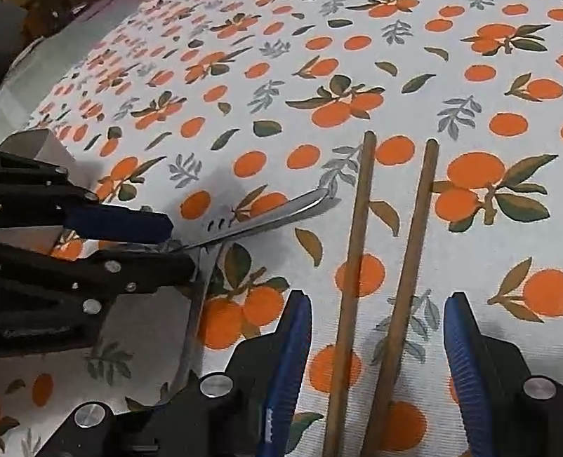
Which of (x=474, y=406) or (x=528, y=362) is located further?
(x=528, y=362)

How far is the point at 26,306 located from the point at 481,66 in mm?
269

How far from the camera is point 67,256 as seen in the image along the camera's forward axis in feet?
0.917

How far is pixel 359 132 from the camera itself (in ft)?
0.775

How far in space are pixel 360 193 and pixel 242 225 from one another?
0.207 ft

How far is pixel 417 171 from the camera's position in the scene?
0.202 metres

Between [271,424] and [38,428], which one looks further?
[38,428]

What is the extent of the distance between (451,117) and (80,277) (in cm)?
19.7

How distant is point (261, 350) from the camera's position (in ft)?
0.327

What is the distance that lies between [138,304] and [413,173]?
15.9 centimetres

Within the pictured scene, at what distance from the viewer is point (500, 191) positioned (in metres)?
0.176

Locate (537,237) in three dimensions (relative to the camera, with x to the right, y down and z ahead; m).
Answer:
(0.104, 0.005, 0.156)

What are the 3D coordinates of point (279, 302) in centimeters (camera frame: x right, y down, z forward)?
(-0.1, 3.2, 18.9)

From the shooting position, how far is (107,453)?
6.9 cm

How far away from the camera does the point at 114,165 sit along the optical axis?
327 mm

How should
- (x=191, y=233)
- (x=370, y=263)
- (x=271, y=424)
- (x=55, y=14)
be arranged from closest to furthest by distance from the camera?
(x=271, y=424) < (x=370, y=263) < (x=191, y=233) < (x=55, y=14)

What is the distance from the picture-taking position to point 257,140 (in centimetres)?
26.7
